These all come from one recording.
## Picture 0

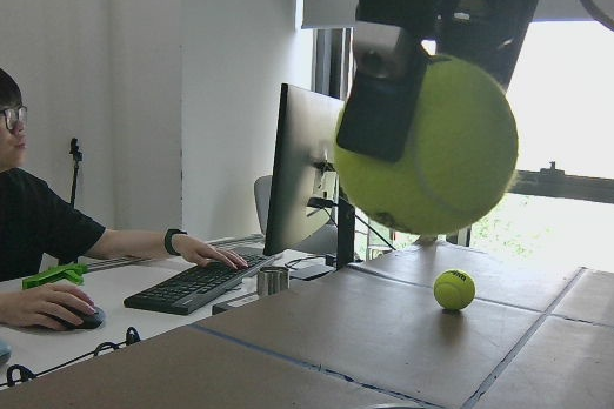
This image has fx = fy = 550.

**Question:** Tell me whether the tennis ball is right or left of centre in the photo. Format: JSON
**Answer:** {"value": "right"}

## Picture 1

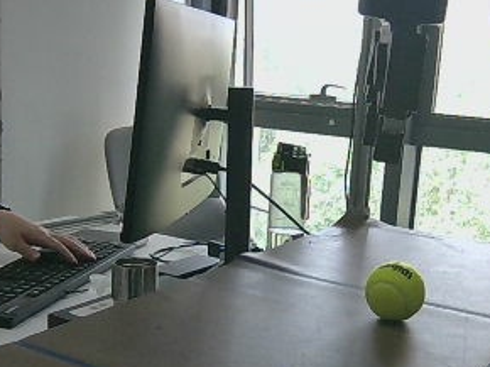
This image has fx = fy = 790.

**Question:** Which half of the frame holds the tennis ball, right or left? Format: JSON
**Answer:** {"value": "right"}

